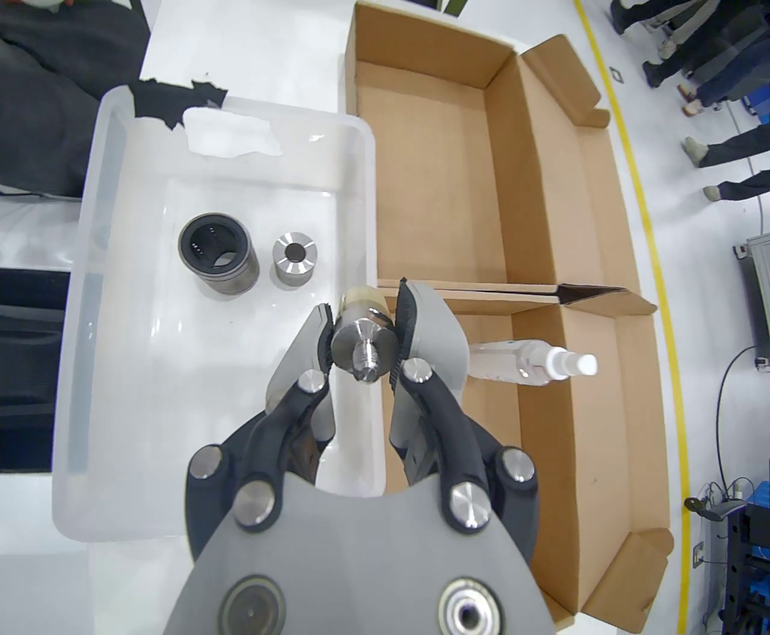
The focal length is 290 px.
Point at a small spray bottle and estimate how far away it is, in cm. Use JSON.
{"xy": [529, 363], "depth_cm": 23.8}
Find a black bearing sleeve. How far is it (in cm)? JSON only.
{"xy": [218, 252], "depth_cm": 26.7}
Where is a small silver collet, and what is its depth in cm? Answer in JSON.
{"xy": [294, 258], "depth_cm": 25.8}
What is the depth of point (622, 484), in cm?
35.9
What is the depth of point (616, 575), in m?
0.294
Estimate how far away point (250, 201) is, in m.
0.299
